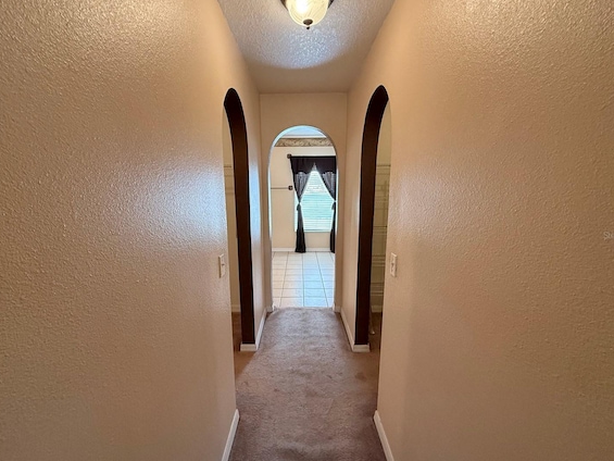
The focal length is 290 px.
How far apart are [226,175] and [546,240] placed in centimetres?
303

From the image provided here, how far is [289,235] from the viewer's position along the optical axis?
662cm

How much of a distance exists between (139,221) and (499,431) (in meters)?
1.02

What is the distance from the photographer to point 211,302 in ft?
4.18

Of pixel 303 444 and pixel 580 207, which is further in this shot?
pixel 303 444

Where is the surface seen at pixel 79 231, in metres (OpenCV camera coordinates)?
(-0.42, 0.00, 0.52)

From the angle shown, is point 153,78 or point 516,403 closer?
point 516,403

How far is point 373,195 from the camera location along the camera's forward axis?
2.32 meters

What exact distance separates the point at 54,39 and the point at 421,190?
1.12m

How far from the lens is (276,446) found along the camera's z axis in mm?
1621

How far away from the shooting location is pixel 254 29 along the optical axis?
65.2 inches

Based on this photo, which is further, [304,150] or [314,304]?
[304,150]

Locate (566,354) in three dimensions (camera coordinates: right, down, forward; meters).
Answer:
(0.46, 0.22, 0.53)

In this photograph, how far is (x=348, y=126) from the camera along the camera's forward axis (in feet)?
9.31

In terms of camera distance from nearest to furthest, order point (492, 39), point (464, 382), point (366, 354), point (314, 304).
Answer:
point (492, 39), point (464, 382), point (366, 354), point (314, 304)

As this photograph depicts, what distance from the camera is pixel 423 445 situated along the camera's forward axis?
1.13 m

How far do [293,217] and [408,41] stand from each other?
537cm

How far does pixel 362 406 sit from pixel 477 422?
1.33 meters

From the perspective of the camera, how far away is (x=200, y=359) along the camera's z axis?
3.71ft

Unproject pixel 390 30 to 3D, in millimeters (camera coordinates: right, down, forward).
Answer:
(417, -1006, 1492)

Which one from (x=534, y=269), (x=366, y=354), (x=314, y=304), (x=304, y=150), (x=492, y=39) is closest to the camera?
(x=534, y=269)

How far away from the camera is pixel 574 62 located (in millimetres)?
510

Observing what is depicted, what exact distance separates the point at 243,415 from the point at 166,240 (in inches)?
59.3
